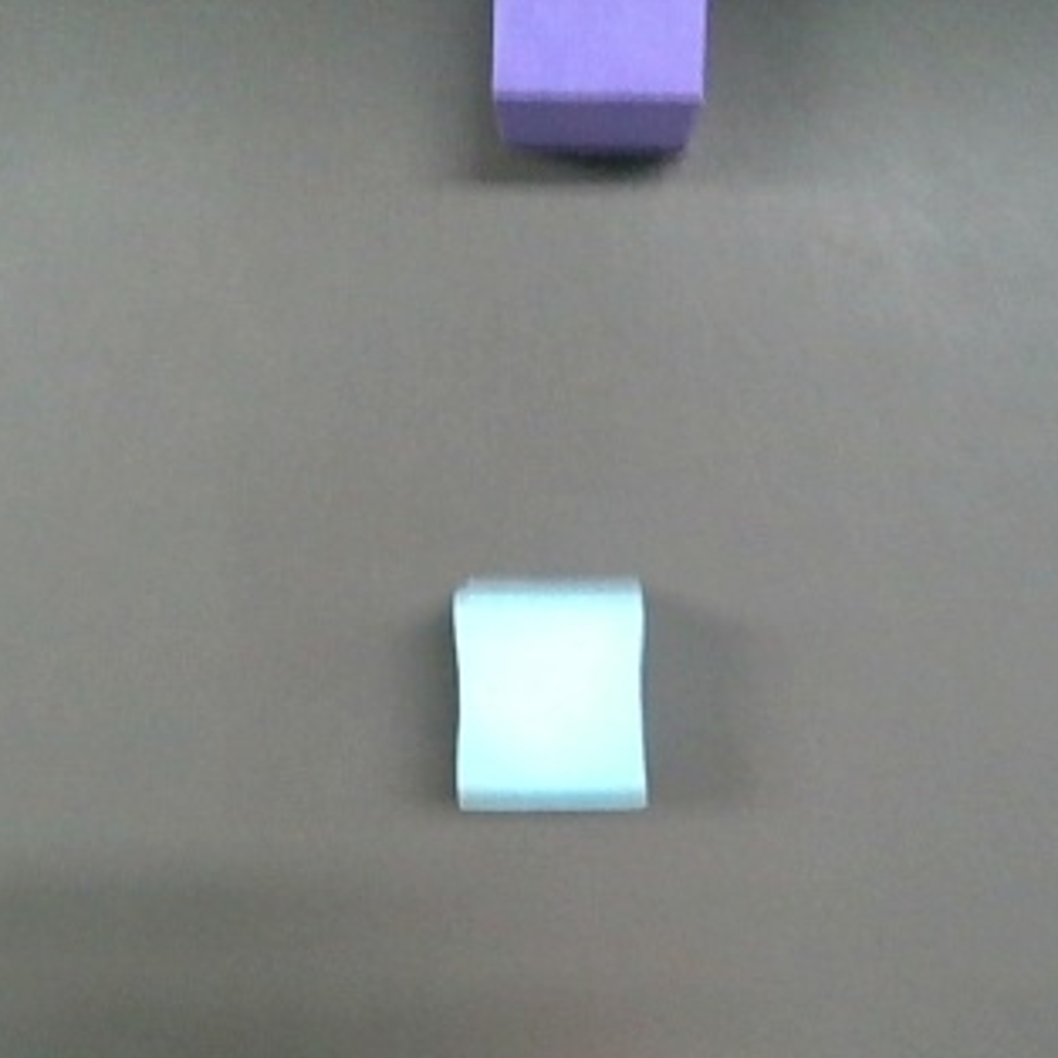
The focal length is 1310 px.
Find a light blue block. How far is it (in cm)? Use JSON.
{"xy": [549, 647], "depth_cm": 42.6}
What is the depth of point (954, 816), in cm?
46.0
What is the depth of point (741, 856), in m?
0.465
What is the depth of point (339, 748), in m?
0.465
